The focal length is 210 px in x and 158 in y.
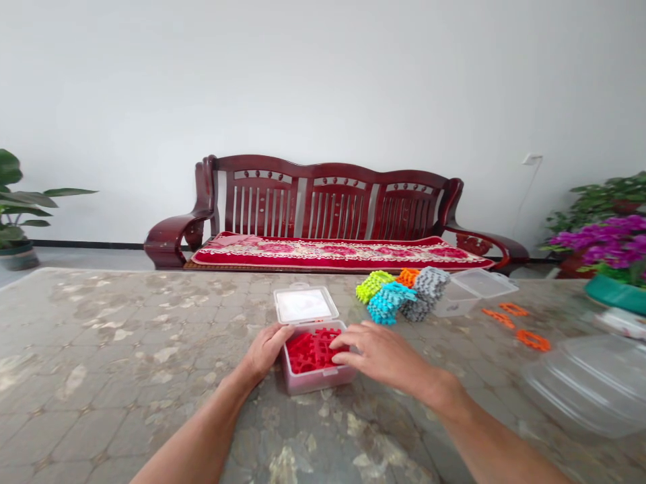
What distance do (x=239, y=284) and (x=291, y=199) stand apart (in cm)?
93.3

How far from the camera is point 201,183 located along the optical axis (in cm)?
118.8

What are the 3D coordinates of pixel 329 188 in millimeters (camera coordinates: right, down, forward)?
(39, -468, 1384)

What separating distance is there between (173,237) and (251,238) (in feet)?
1.624

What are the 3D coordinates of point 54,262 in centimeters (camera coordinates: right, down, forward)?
(-177.6, 18.2, 127.1)

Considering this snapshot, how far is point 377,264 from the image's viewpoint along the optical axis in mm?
1079

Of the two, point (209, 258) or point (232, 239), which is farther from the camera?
point (232, 239)

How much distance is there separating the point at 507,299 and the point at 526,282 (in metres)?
0.264

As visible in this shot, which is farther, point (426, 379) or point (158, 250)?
point (158, 250)

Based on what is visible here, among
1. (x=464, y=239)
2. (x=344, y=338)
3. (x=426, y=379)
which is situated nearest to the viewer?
(x=426, y=379)

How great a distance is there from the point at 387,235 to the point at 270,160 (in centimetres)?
103.8

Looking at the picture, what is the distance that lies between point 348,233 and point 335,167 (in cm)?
58.5

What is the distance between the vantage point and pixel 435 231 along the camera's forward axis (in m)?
1.652

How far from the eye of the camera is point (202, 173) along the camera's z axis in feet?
3.786

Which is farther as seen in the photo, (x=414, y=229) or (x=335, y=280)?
(x=414, y=229)

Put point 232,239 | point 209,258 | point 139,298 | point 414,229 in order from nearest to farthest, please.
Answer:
point 139,298 < point 209,258 < point 232,239 < point 414,229

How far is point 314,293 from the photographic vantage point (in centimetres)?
47.2

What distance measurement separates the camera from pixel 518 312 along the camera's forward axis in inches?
25.78

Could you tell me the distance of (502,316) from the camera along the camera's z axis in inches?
24.42

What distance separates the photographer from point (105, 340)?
37.8 cm

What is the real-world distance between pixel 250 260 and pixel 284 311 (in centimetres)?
60.8

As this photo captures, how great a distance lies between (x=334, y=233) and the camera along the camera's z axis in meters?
1.487

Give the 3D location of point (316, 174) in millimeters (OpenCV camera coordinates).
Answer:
(-50, -575, 1350)
